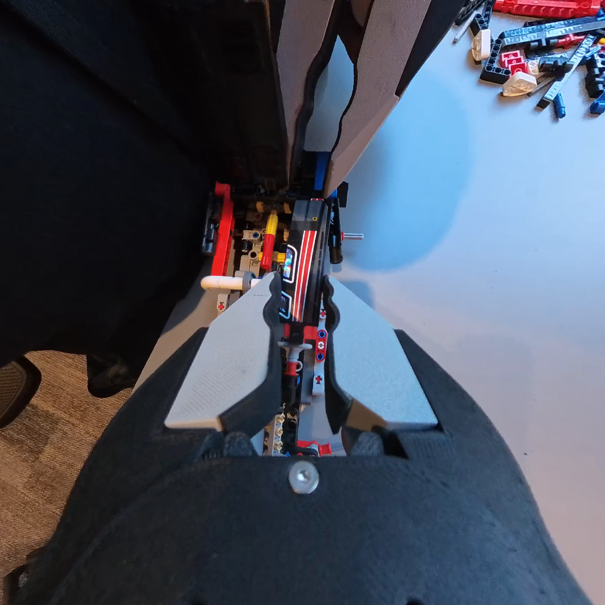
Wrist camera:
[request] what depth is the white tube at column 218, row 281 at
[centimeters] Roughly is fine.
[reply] 16 cm
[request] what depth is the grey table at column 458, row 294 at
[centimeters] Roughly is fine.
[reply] 21 cm
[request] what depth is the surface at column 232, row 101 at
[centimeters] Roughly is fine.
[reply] 11 cm
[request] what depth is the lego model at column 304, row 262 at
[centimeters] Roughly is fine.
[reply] 15 cm
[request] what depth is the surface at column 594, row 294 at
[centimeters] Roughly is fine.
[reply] 20 cm
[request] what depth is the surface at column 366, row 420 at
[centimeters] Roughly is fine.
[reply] 7 cm
